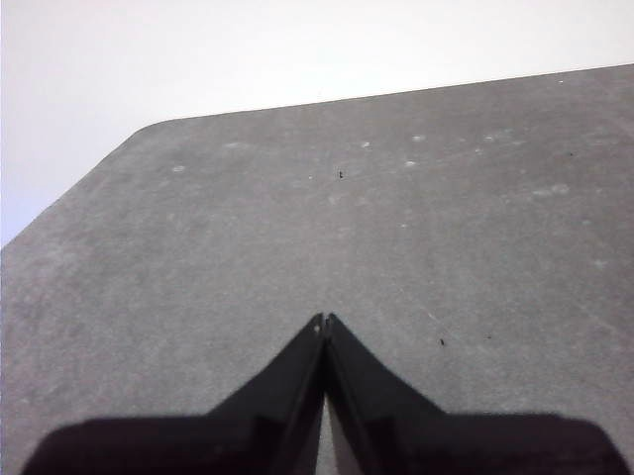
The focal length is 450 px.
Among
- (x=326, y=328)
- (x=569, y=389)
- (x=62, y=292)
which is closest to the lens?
(x=326, y=328)

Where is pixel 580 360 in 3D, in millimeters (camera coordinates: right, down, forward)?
(141, 68, 249)

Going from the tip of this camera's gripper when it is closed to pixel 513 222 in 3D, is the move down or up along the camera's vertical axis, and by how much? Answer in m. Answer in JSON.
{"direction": "up", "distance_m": 0.040}

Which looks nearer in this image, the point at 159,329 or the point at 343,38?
the point at 159,329

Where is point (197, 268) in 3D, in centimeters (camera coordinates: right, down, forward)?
(-10.6, 2.6, 37.6)

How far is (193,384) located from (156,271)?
138mm

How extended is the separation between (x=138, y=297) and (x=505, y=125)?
0.444 m

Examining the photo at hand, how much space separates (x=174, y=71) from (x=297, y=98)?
0.197 m

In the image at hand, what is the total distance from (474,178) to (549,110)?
0.204 m

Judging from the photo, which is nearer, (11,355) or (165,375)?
(165,375)

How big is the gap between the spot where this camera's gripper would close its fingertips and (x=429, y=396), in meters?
0.137

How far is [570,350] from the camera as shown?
25.5cm

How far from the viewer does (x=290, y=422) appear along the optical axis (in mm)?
80

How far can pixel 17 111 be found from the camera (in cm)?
75.7

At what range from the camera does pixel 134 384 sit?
0.281m

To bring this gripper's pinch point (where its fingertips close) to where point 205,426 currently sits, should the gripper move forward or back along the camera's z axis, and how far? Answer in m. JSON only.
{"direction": "back", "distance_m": 0.076}

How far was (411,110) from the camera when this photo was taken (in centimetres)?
63.2

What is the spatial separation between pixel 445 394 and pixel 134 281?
0.263 meters

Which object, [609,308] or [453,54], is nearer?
[609,308]

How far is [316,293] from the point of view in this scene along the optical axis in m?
0.327

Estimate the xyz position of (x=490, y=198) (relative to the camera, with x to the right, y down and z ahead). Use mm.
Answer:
(149, -36, 403)

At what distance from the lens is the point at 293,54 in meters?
0.689

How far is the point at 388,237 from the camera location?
1.230 ft

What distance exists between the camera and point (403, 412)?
79 millimetres

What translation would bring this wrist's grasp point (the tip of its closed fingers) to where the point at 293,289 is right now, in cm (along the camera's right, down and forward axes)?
(-2.3, 1.2, 20.3)

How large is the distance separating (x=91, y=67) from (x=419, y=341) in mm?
700

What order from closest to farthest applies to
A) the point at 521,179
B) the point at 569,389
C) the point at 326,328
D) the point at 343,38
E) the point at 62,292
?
the point at 326,328 < the point at 569,389 < the point at 62,292 < the point at 521,179 < the point at 343,38
